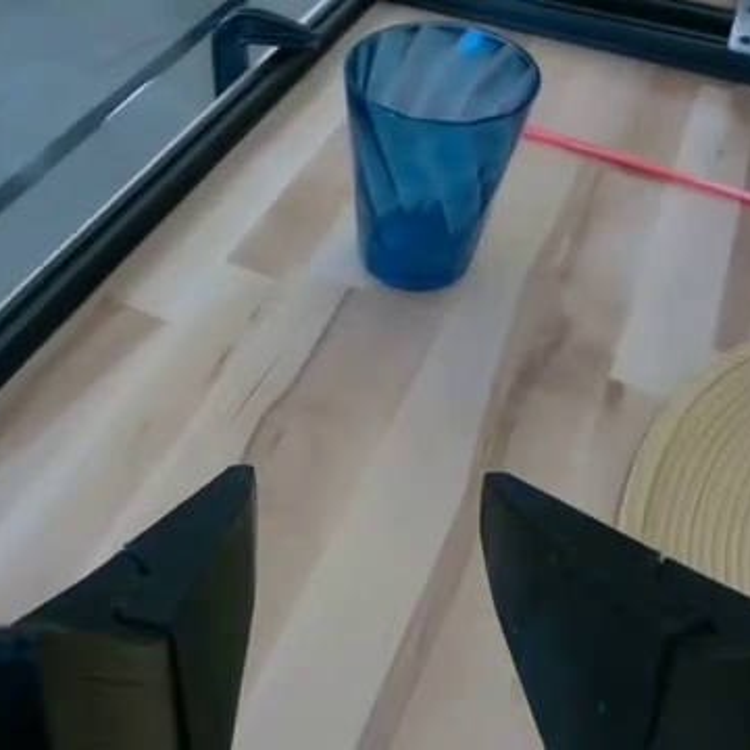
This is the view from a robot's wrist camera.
In which direction and by how much should the end effector translate sideways to align with the blue translucent cup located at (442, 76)? Roughly is fine.

Right 53 millimetres.

Going 600 millimetres along the direction the fingers point: short of the blue translucent cup still? (Y/N)

N.

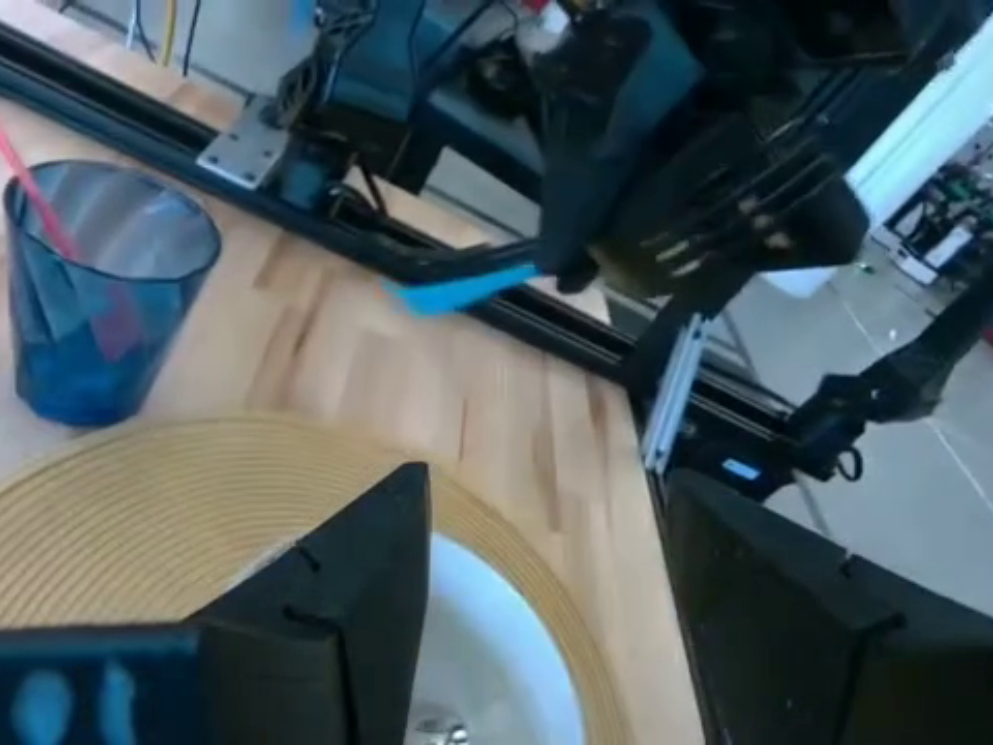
In which direction and by how much should the end effector translate sideways to align with the red straw? Roughly is fine.

Left 189 millimetres.

Going 100 millimetres along the direction the fingers point: short of the red straw still? (Y/N)

Y.

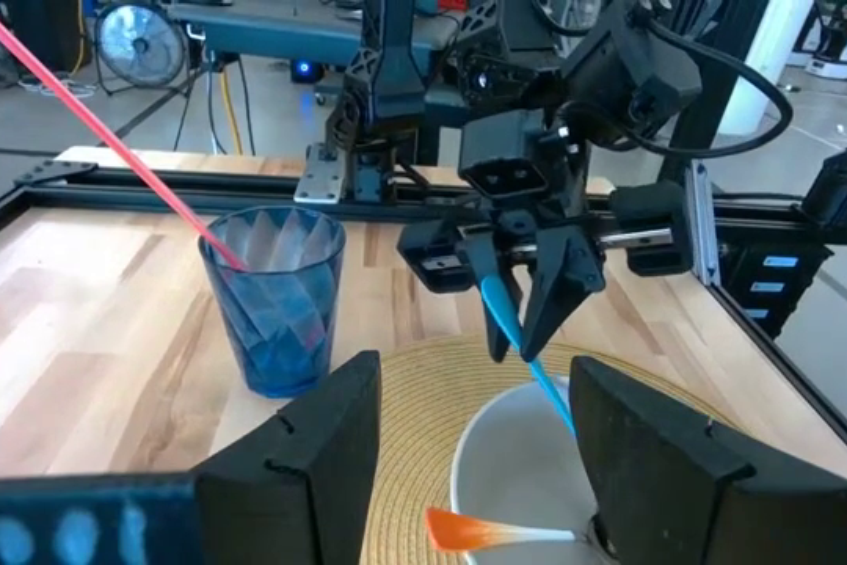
In which direction and by how much should the end effector translate sideways to align with the straw located at (154, 179)? Roughly is fine.

Left 167 millimetres.

Going 76 millimetres along the direction the fingers point: short of the straw located at (154, 179) still? (Y/N)

Y.

